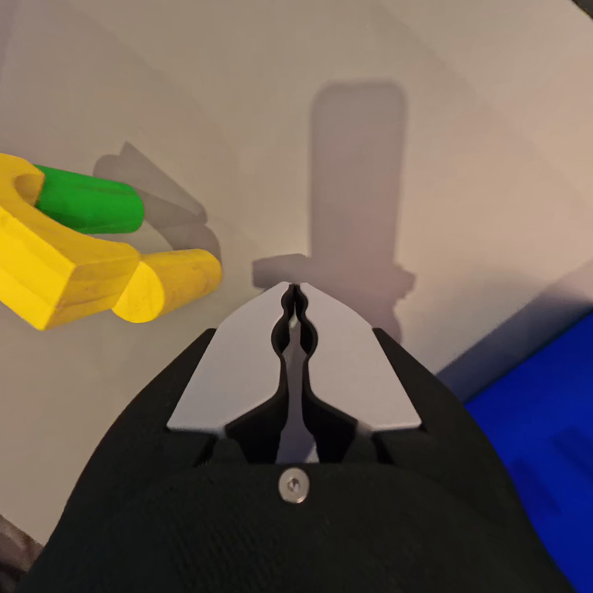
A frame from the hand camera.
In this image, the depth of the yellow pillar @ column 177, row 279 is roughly 0.124 m.
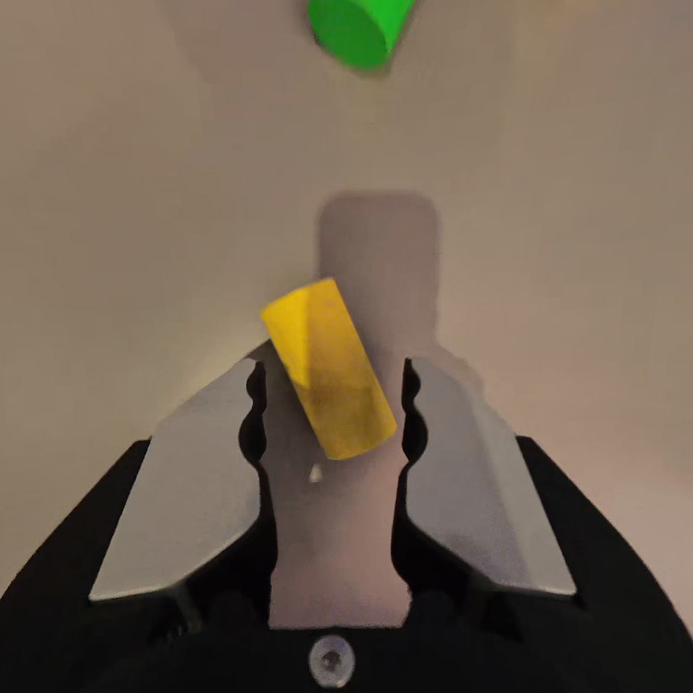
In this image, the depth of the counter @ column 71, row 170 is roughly 0.154 m.
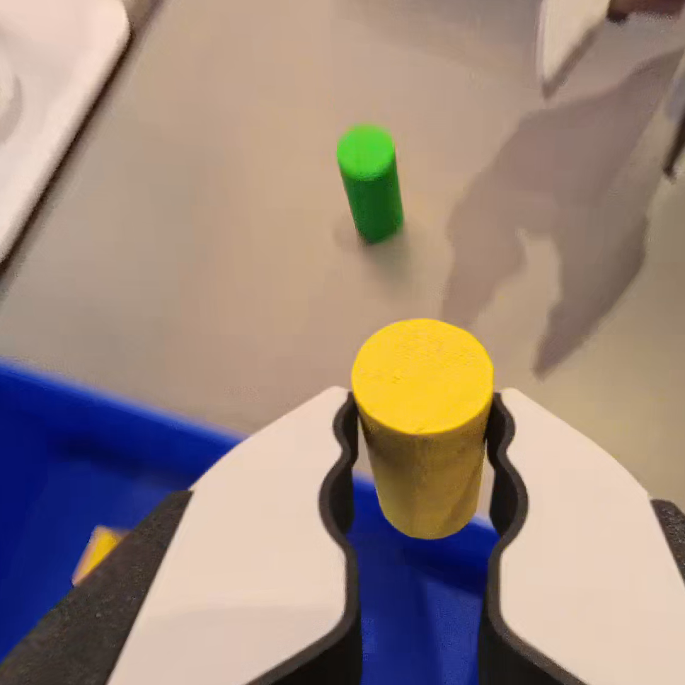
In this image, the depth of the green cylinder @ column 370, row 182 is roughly 0.319 m.
